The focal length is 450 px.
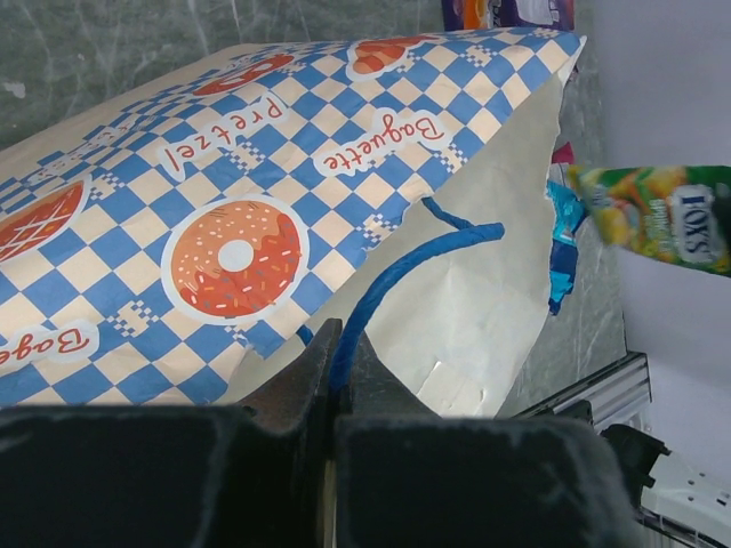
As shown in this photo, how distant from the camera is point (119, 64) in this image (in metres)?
0.36

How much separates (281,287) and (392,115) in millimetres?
93

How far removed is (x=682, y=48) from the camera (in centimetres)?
66.4

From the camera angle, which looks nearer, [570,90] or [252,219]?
[252,219]

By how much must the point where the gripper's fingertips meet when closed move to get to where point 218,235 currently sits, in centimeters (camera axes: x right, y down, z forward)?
(-5.9, -3.5, 2.9)

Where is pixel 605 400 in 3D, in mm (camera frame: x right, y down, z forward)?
(403, 205, 740)

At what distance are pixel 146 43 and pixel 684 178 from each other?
500 millimetres

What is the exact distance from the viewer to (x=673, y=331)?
0.76 metres

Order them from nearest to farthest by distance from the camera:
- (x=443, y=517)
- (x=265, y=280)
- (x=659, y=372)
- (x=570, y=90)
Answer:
(x=443, y=517)
(x=265, y=280)
(x=570, y=90)
(x=659, y=372)

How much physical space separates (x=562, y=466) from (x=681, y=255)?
1.692 ft

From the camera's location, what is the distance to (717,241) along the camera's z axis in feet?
1.35

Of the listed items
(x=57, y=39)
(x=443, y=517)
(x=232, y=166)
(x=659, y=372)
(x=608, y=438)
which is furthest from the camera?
(x=659, y=372)

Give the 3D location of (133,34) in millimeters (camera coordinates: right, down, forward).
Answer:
(-194, -203, 370)

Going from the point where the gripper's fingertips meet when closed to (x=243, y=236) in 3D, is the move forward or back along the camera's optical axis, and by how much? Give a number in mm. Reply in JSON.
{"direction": "forward", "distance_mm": 30}

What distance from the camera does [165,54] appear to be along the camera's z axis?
383 mm

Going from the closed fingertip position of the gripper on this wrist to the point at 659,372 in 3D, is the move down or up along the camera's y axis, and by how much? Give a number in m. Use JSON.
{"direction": "down", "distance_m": 0.153}

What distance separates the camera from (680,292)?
0.73m

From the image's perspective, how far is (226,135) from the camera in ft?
0.68

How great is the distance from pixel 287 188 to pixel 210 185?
0.03 m

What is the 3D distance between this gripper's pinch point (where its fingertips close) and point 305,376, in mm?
54

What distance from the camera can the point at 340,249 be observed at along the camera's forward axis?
0.18 meters

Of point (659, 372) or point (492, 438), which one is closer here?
point (492, 438)

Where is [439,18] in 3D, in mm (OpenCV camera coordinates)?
(92, -318, 545)

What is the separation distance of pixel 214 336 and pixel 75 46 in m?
0.33

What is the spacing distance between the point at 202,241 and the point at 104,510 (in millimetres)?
156

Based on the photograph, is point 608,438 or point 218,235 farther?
point 608,438

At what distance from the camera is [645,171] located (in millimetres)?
439
